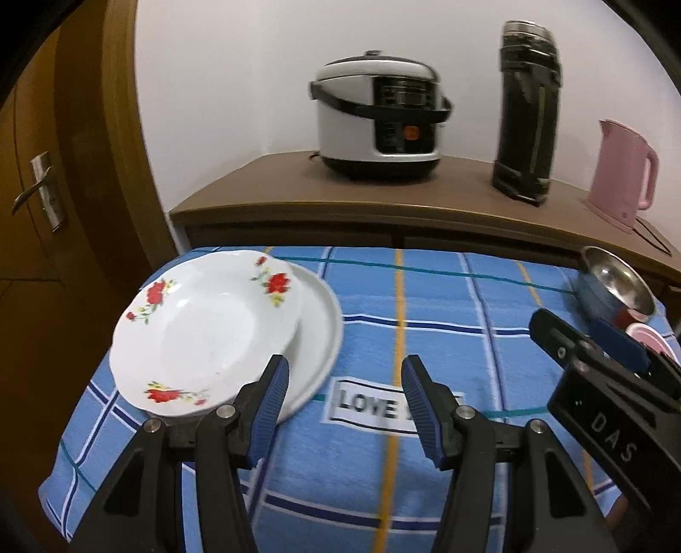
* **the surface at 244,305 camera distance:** 22.7cm
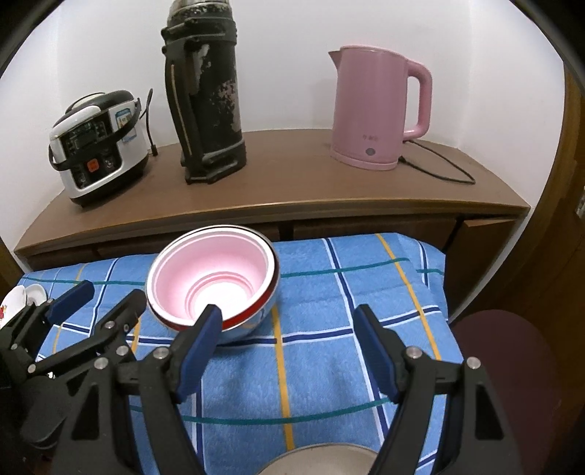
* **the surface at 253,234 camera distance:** 21.8cm
